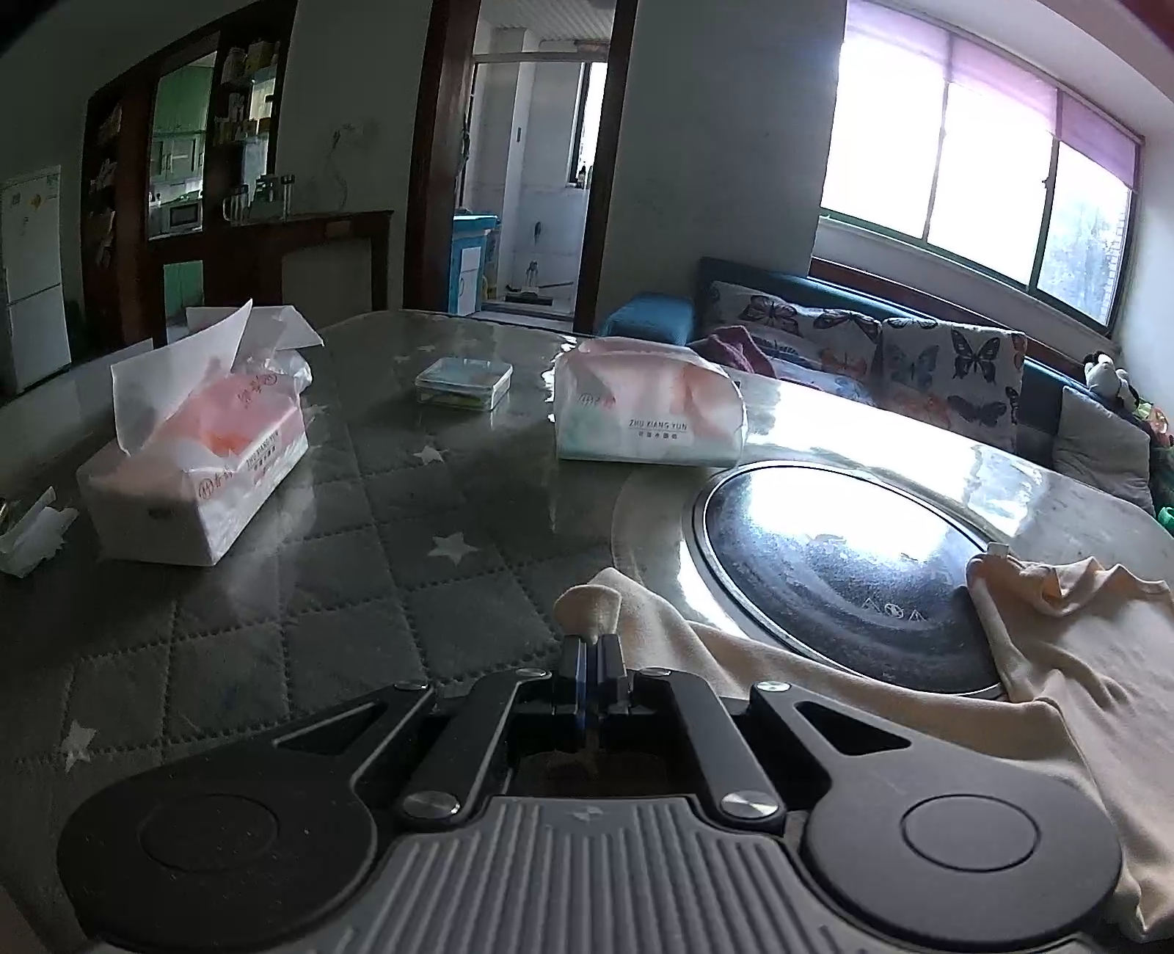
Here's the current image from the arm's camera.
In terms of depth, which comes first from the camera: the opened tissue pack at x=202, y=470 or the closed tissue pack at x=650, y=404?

the opened tissue pack

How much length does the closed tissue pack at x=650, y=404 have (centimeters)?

12.2 centimeters

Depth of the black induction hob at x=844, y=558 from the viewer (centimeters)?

30.0 centimeters

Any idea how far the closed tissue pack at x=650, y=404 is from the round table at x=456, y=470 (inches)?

4.9 inches

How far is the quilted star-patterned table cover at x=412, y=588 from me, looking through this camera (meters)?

0.232 meters

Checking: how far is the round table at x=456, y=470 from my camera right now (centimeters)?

32.4 centimeters

